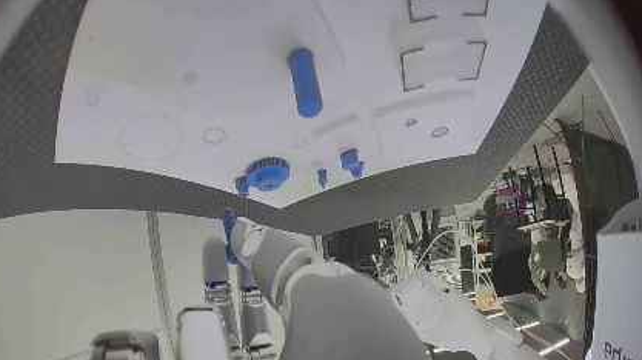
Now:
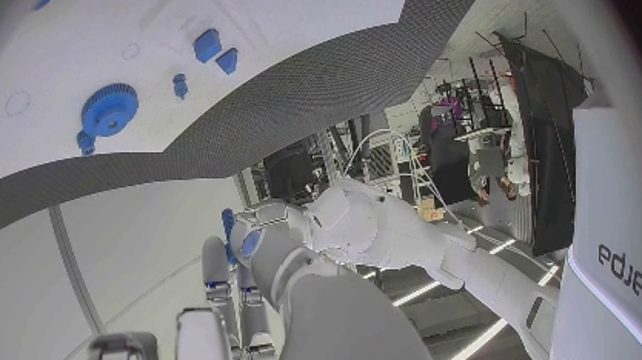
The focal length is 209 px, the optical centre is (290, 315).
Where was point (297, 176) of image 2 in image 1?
[365, 244]
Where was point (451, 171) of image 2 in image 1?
[512, 260]
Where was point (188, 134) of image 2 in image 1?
[304, 202]
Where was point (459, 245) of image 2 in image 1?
[507, 339]
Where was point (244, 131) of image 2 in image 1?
[342, 208]
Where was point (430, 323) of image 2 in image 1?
out of view
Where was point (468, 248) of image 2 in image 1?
[515, 343]
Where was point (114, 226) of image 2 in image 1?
[201, 245]
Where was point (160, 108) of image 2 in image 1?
[300, 183]
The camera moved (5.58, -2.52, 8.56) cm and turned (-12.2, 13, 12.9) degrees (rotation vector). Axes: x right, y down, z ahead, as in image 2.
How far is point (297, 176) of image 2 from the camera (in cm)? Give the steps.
Match in image 1: (365, 244)
Lens distortion: too large to triangulate
Depth by eye ≈ 198.5 cm
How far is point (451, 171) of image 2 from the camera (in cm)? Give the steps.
Match in image 1: (512, 260)
Lens distortion: too large to triangulate
Depth by eye ≈ 243.5 cm
